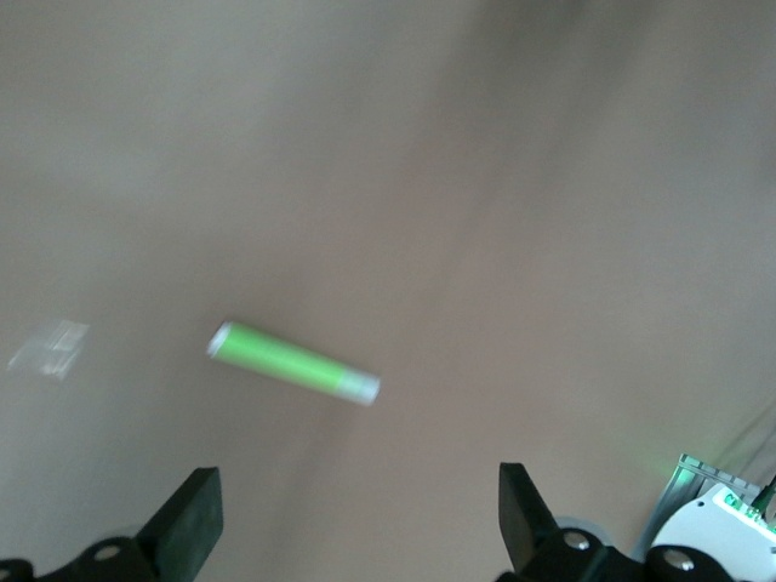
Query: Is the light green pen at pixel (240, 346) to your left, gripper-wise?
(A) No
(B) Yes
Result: B
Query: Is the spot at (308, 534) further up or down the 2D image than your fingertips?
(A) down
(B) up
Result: A
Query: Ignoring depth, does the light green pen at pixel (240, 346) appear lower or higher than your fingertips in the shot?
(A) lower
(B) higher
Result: B
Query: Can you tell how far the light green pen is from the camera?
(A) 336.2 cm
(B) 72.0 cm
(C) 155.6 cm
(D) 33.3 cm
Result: D
